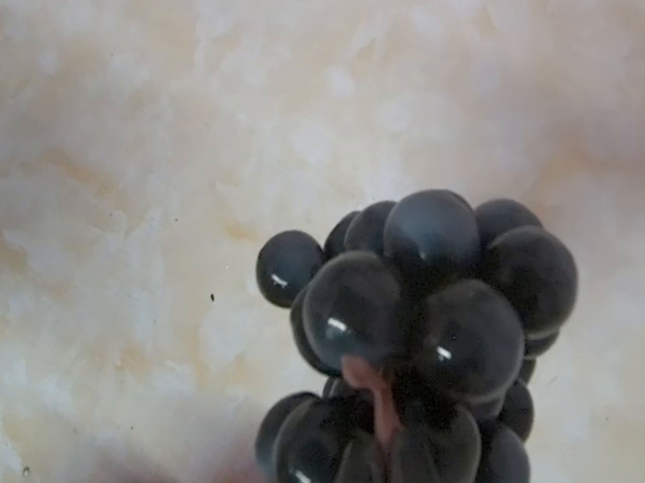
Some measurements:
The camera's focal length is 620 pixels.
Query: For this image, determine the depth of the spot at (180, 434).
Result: ~30.2 cm.
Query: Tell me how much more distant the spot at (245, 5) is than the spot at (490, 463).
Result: ~21.4 cm.
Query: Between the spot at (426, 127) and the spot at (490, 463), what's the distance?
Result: ~19.6 cm.
